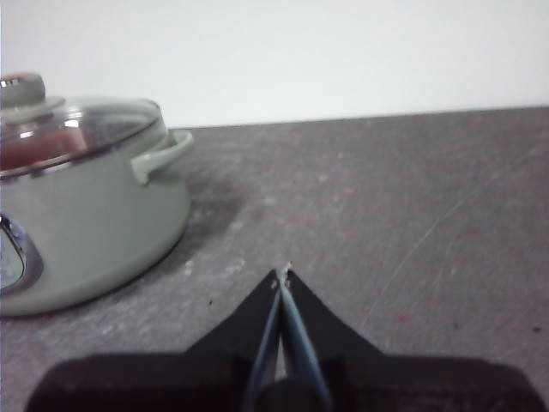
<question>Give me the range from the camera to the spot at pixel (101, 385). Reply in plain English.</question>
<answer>Depth: 2.0 inches.</answer>
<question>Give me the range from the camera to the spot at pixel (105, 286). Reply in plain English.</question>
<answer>Depth: 13.4 inches.</answer>
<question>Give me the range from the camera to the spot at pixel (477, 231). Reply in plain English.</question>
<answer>Depth: 14.9 inches.</answer>
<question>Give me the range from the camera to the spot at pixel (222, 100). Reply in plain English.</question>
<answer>Depth: 31.7 inches.</answer>
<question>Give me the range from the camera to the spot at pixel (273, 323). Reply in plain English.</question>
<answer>Depth: 4.1 inches.</answer>
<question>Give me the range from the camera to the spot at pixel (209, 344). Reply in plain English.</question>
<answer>Depth: 3.3 inches.</answer>
